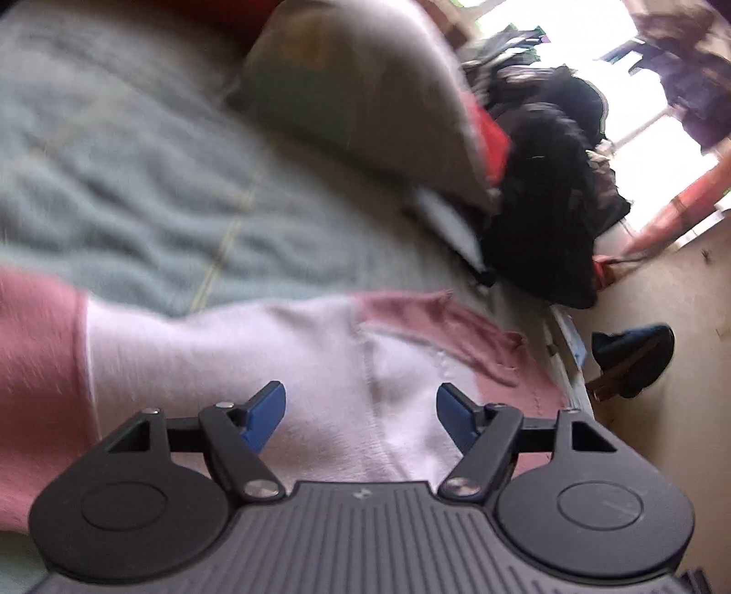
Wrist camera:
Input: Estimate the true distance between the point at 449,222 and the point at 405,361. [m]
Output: 0.352
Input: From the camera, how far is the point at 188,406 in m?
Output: 0.143
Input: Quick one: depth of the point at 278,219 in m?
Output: 0.266
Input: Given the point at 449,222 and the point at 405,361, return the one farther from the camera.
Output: point at 449,222
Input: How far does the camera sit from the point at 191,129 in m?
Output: 0.239
